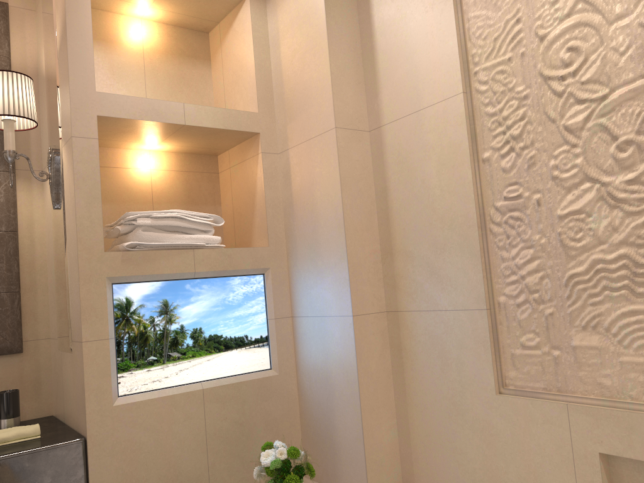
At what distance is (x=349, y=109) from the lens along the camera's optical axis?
6.38ft

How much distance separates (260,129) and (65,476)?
1.34m

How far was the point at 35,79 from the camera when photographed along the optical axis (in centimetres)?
217

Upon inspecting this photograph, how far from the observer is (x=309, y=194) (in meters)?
2.03

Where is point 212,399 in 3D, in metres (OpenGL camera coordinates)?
(-0.38, -0.54, -1.92)

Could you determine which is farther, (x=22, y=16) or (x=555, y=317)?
(x=22, y=16)

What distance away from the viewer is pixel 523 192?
1520 mm

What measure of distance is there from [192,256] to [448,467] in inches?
42.5

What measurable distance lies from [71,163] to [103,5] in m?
0.82

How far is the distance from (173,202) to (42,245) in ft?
1.70

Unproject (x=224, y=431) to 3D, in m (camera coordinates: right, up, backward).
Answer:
(-0.34, -0.66, -1.93)

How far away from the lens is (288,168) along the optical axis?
2142 mm

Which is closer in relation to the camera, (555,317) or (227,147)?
(555,317)

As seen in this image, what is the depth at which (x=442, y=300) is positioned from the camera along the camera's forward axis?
1.73 metres

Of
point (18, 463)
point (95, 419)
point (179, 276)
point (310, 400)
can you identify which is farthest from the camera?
point (310, 400)

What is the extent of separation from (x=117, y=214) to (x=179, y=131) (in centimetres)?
43

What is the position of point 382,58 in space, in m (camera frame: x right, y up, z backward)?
(0.21, 0.63, -1.92)

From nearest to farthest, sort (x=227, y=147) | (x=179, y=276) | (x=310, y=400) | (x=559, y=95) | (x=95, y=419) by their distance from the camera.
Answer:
(x=559, y=95), (x=95, y=419), (x=179, y=276), (x=310, y=400), (x=227, y=147)

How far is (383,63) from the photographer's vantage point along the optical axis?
75.4 inches

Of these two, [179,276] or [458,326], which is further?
[179,276]

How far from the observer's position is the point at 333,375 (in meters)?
1.94

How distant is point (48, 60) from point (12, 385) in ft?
3.85

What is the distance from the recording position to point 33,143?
2135 mm
